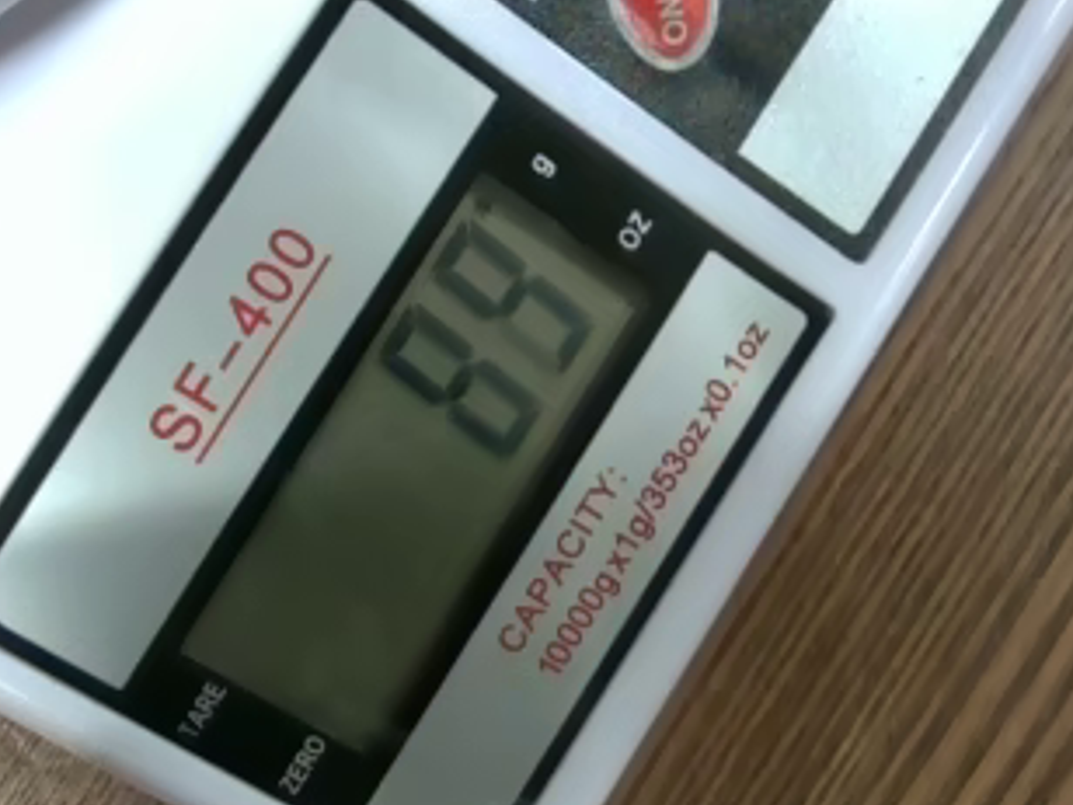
In image terms, the vertical direction the scale located at (252, 364) must move to reach the display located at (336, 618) is down.
Horizontal centring requires the display to move toward the right.
the way the scale located at (252, 364) has to move sideways to be horizontally centred in the shot: right.
